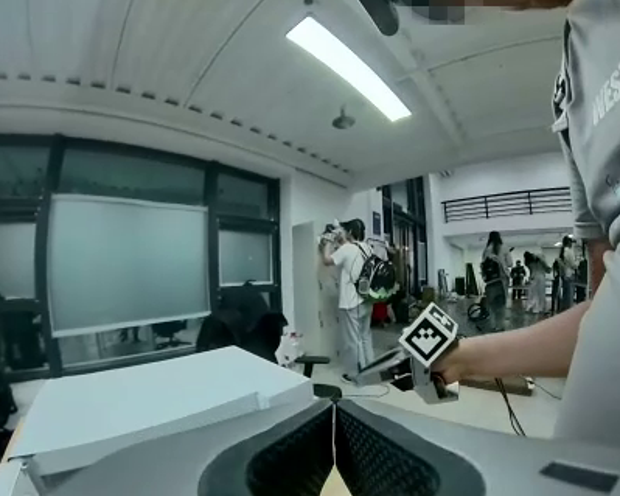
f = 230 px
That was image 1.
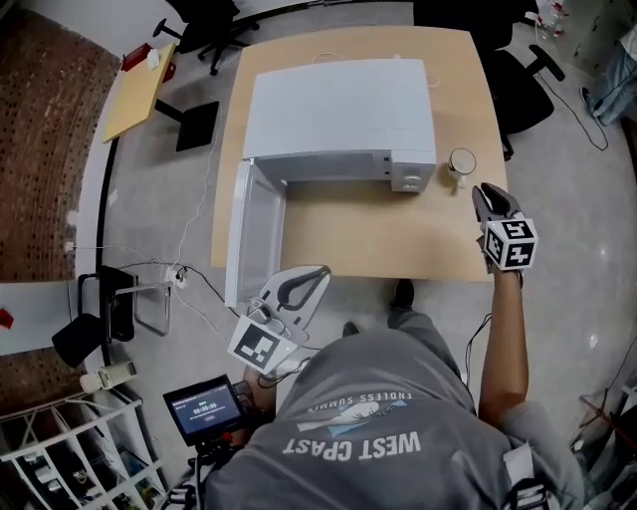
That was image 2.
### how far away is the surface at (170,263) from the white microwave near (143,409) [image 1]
~8.3 ft

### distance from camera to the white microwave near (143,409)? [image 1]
~0.8 ft

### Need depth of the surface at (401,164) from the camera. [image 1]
~11.0 ft

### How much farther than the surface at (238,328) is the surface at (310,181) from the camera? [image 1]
~7.6 ft

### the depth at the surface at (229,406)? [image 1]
~1.0 ft

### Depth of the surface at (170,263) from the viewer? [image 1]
~8.0 ft

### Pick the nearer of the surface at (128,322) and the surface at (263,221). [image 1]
The surface at (128,322)

